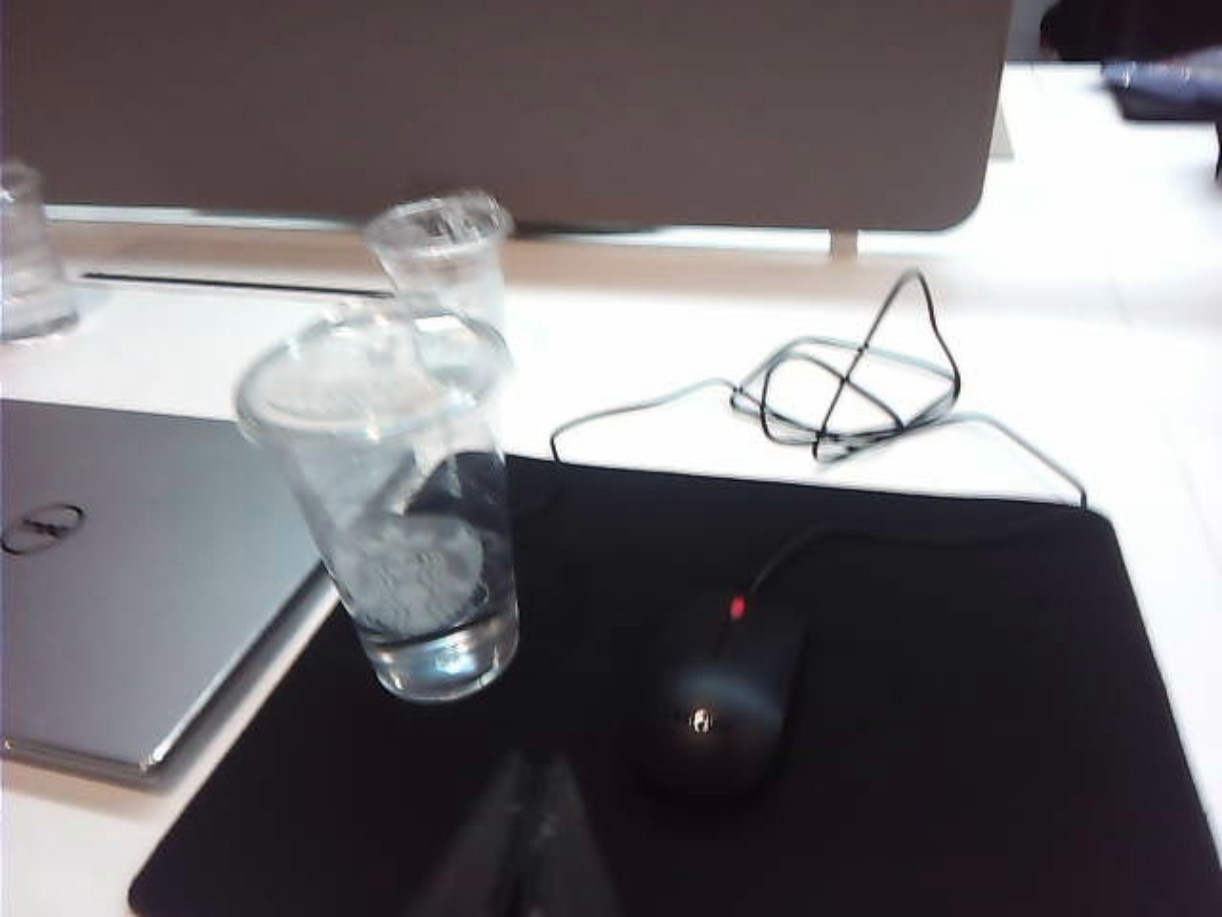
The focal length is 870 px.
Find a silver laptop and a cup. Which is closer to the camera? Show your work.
Silver laptop: pixel (159, 549), depth ~ 43.6 cm
Cup: pixel (371, 405), depth ~ 28.7 cm
Comparison: 28.7 < 43.6
Closer to the camera: cup
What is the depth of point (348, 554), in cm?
31.3
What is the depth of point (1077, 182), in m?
0.836
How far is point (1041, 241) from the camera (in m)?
0.730
